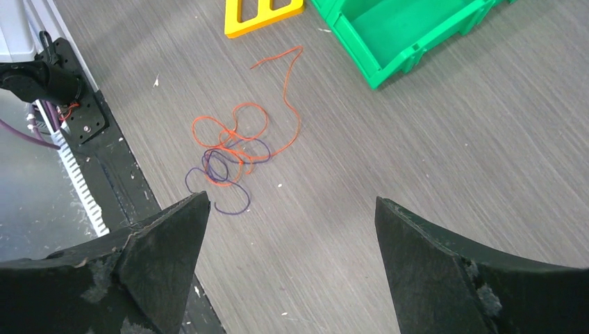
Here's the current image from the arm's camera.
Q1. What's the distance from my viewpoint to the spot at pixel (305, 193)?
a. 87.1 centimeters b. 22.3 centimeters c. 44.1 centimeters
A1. c

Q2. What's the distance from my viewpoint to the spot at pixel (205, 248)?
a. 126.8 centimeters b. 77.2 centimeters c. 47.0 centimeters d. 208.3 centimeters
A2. c

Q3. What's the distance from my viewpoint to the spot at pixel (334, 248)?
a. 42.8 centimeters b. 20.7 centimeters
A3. a

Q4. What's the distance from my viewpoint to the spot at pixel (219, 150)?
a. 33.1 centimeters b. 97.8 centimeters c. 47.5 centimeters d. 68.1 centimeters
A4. c

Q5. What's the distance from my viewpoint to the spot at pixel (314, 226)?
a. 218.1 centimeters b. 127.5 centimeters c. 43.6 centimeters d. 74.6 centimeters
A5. c

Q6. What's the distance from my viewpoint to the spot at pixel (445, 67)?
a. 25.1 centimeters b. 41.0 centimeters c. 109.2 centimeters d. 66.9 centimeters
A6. b

